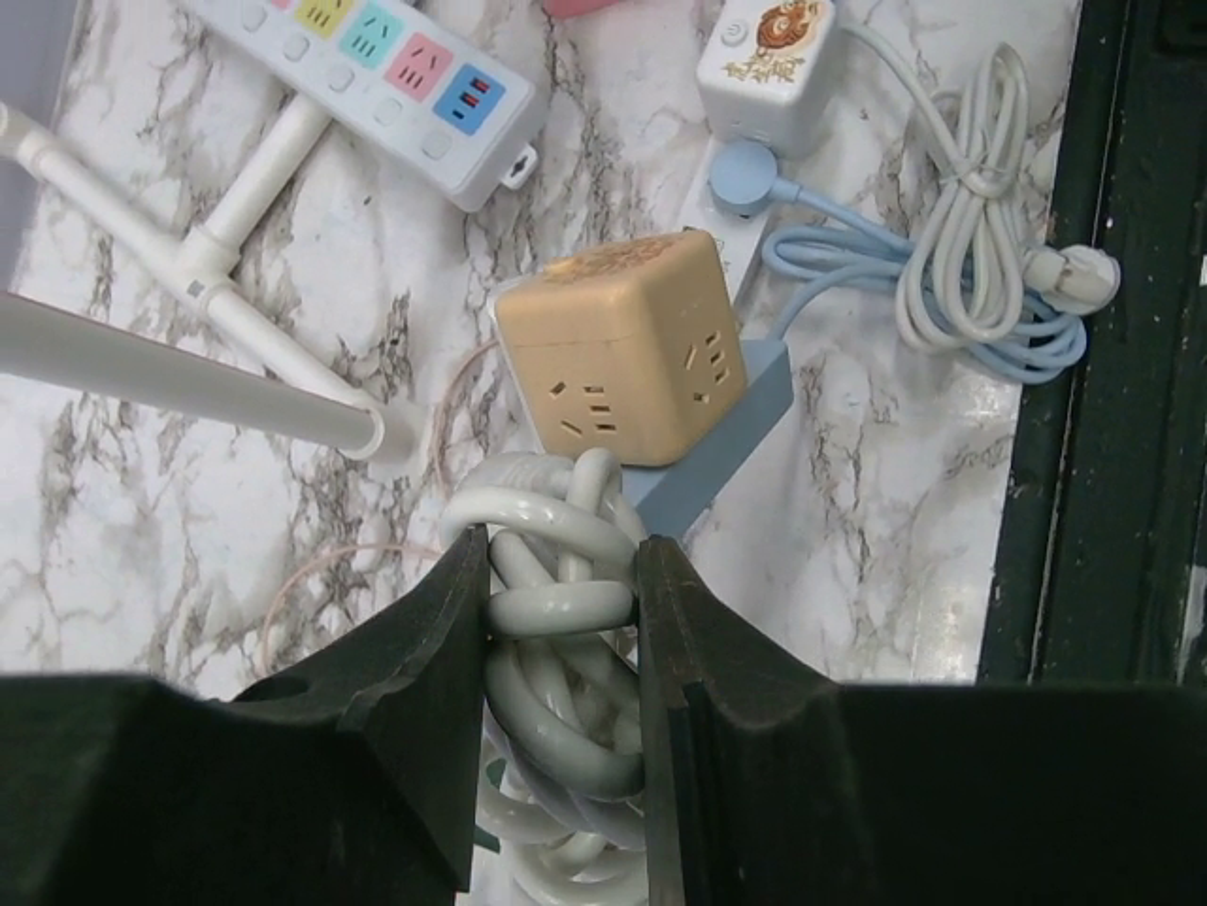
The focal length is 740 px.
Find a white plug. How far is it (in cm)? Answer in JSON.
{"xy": [768, 65], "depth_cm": 35.5}
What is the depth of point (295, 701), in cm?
7.1
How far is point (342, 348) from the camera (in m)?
0.495
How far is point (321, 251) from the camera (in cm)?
50.5
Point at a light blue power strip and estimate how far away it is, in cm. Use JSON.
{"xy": [672, 495], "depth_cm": 23.1}
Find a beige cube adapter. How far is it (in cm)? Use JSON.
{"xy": [623, 344], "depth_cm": 20.5}
